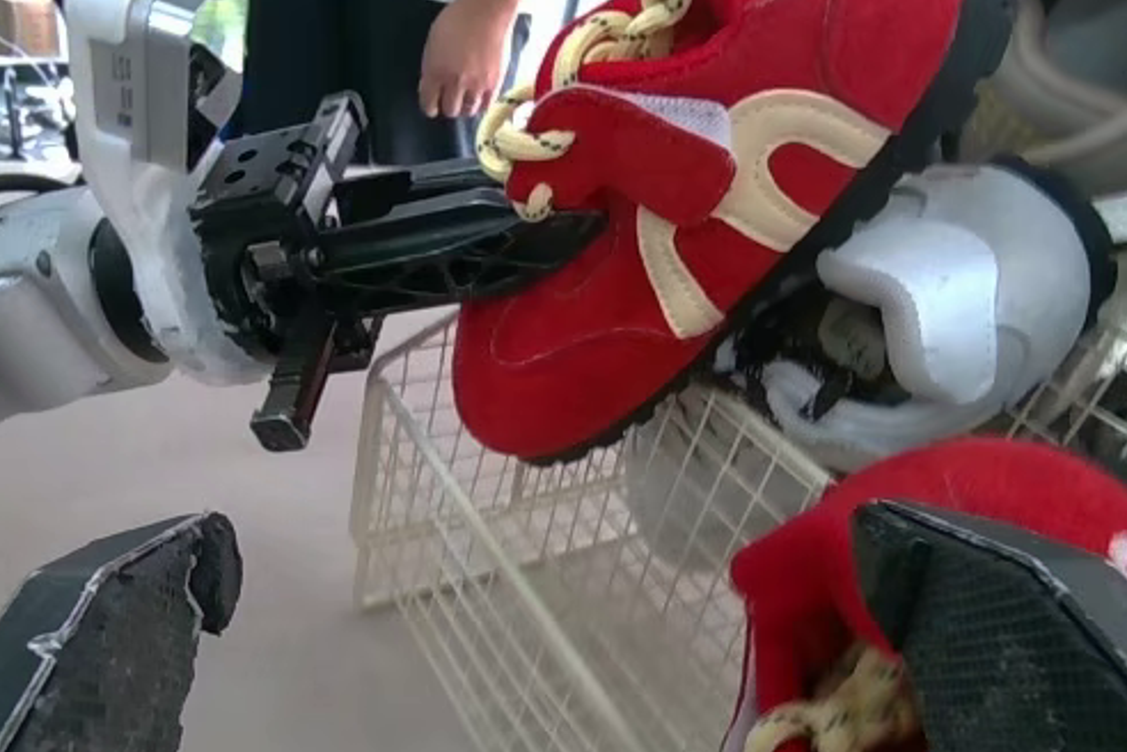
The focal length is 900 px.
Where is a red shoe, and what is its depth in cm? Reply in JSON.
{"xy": [745, 104], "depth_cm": 17.7}
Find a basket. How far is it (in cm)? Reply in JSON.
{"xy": [582, 588], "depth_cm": 37.4}
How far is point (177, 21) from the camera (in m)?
0.191
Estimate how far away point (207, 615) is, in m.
0.100
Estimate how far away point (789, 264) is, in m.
0.202
